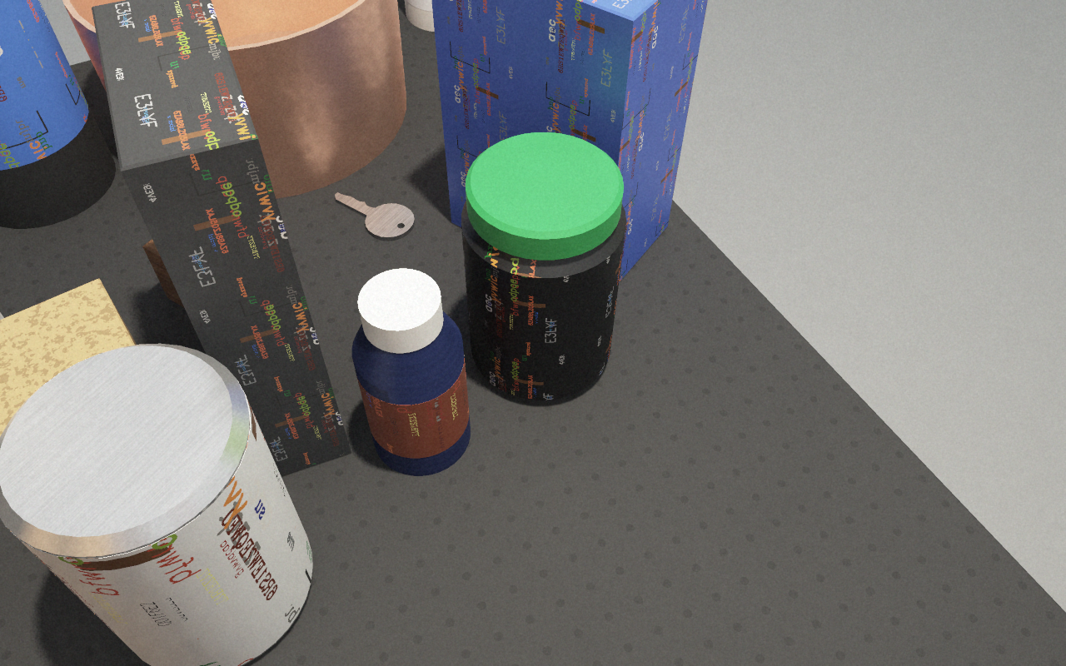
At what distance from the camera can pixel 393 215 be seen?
0.470 meters

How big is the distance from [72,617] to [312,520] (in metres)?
0.095

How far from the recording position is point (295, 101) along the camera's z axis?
1.441ft

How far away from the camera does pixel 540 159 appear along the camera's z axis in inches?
13.40

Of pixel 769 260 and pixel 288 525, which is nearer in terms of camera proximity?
pixel 288 525

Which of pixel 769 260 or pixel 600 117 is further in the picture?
pixel 769 260

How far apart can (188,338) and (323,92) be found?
0.463 feet

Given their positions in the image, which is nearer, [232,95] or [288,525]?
[232,95]

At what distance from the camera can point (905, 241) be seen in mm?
1456

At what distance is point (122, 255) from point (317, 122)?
0.123 meters

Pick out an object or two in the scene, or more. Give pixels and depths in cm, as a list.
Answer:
- key (381, 218): 46.8 cm
- jar (542, 262): 32.7 cm

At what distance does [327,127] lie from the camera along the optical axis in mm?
462

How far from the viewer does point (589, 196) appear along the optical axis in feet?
1.074

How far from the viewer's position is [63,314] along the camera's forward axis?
369 mm

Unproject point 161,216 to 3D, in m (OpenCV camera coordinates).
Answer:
(-0.108, -0.034, 0.253)

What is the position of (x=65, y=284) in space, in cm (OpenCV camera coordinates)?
(-23.7, -2.5, 44.1)

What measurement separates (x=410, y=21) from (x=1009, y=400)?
3.489 ft

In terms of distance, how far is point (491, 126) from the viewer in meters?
0.399
